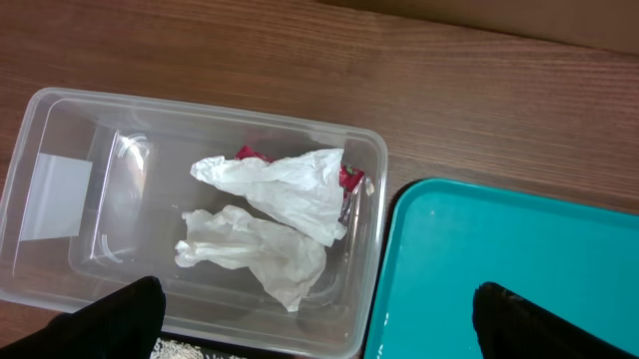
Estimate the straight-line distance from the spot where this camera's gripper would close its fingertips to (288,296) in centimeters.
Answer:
24.6

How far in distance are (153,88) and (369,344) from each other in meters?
0.387

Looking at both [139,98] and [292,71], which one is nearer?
[139,98]

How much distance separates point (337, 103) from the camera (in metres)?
0.375

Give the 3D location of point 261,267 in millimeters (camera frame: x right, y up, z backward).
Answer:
(-61, -90, -334)

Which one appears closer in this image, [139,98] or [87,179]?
[139,98]

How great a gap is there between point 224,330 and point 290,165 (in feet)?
0.584

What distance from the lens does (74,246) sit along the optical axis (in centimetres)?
35.3

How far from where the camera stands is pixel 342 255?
0.358 m

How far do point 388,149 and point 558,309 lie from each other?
0.811 ft

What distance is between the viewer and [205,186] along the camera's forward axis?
1.217ft

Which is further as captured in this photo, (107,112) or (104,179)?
(104,179)

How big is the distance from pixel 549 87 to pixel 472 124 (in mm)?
97

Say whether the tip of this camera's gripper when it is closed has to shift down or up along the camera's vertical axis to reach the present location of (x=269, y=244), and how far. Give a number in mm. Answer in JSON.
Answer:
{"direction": "down", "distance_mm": 32}

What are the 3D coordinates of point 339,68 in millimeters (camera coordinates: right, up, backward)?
(22, 131, -378)

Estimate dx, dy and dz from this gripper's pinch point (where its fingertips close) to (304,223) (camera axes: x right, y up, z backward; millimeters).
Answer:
(-15, -9, -223)

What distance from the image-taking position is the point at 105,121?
1.134 ft

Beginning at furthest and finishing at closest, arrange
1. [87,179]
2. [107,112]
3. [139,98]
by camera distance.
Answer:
[87,179] > [107,112] > [139,98]

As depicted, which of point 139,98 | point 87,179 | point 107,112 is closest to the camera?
point 139,98

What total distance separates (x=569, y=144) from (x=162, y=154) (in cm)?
46.2

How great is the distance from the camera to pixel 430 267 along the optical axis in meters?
0.351

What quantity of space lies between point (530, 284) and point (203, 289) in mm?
357

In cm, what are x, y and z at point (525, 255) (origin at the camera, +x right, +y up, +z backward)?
(22.1, -8.1, -34.7)

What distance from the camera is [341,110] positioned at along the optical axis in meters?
0.374

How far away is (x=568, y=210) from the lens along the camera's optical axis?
1.128 feet

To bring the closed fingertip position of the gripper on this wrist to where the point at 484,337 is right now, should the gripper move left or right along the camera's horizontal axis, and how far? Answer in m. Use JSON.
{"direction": "right", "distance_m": 0.047}

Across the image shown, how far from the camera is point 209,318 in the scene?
1.098ft
